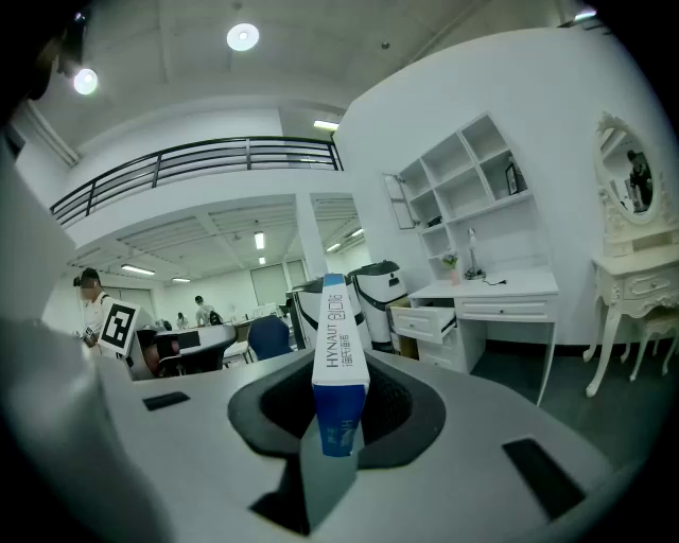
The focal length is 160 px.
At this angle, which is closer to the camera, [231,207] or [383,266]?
[383,266]

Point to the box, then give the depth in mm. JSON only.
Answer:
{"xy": [342, 355], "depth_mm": 84}

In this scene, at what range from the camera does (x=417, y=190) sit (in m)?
1.279

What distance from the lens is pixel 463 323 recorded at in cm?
85.4

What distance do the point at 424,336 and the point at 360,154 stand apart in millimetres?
2198

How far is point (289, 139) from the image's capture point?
204.6cm

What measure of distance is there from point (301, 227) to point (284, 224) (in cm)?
144.2

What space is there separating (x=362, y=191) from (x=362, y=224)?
46.6 cm

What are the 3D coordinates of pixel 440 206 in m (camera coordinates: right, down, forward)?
(0.760, -0.511, 1.036)

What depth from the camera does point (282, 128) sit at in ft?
7.026

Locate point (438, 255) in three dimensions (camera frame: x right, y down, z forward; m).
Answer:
(0.802, -0.154, 1.173)

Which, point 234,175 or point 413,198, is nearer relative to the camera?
point 413,198

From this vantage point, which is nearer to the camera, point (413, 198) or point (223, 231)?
point (413, 198)

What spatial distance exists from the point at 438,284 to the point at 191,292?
6310 mm

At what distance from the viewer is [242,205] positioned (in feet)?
6.057

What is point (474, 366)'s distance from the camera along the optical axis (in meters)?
0.939

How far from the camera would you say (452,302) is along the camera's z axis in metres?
1.019

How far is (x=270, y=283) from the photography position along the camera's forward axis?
4.584 m
